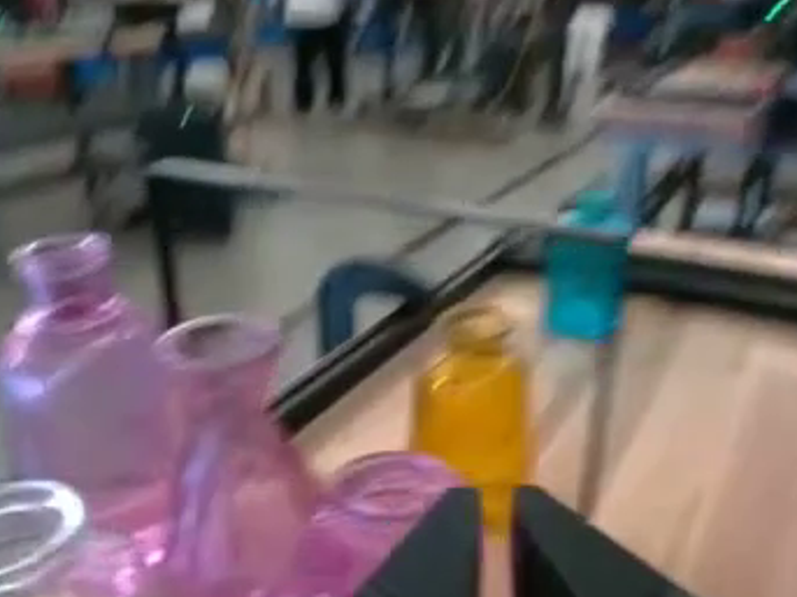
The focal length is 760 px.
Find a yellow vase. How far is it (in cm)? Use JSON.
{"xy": [470, 396], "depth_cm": 34.6}
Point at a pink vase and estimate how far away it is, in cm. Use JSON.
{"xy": [89, 430], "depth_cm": 25.3}
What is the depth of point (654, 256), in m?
0.711
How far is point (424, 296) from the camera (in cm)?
58.9
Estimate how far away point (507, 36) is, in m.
4.936
